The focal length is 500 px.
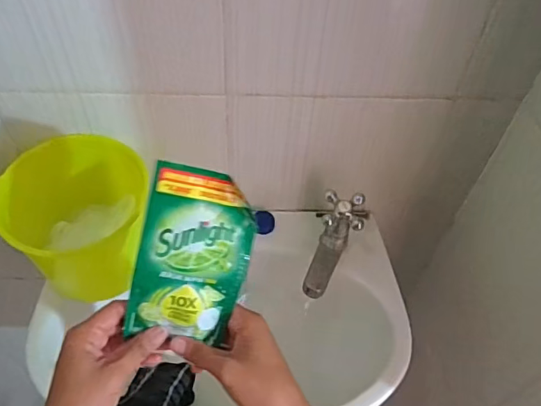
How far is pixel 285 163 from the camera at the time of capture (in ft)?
2.004

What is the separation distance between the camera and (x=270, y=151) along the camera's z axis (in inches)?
23.44

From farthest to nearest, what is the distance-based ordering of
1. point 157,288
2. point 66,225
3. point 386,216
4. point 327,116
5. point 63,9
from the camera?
point 386,216
point 66,225
point 327,116
point 63,9
point 157,288

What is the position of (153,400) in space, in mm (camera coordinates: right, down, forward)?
(-126, 212, 533)

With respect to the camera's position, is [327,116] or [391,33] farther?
[327,116]

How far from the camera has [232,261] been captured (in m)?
0.407

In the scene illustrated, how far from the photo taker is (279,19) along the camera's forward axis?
46.1cm

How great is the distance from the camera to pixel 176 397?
1.868ft

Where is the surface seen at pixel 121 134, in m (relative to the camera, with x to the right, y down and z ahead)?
(-0.173, -0.079, 0.574)

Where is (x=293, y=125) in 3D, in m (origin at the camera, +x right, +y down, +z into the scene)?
(0.026, -0.088, 0.560)

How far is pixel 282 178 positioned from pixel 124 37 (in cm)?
25.6

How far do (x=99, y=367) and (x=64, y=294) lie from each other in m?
0.253

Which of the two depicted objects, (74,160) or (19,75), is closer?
(19,75)

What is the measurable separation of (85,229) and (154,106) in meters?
0.184

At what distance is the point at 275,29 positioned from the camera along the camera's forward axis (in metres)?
0.468

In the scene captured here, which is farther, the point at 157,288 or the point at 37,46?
the point at 37,46

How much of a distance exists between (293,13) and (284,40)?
0.029m

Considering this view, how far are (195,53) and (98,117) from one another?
0.144 metres

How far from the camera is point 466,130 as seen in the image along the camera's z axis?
1.888 feet

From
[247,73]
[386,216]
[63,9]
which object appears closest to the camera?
[63,9]

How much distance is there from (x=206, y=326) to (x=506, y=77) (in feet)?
1.286

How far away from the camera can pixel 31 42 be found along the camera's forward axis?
1.569 feet

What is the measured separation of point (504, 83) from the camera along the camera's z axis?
1.703 feet
